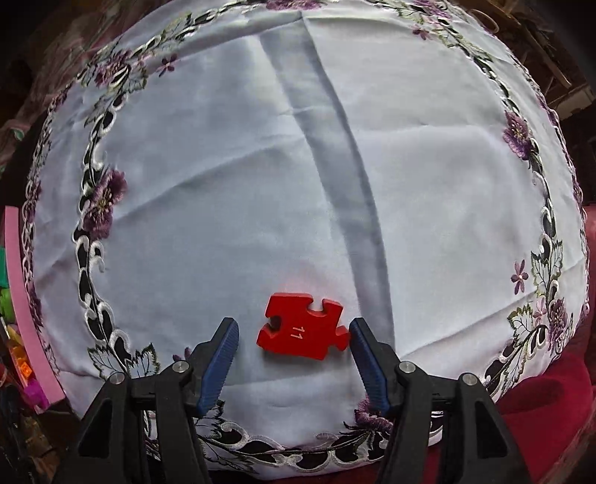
In the real scene, pixel (256, 150) and the white embroidered tablecloth at (261, 168) are separated by 0.013 m, point to point.
The range from the camera to the white embroidered tablecloth at (261, 168) is 0.129 m.
Pixel (133, 223) and pixel (336, 153) are 0.145 m apart.
In this image, the depth of pixel (256, 150) is roughly 0.129 m.
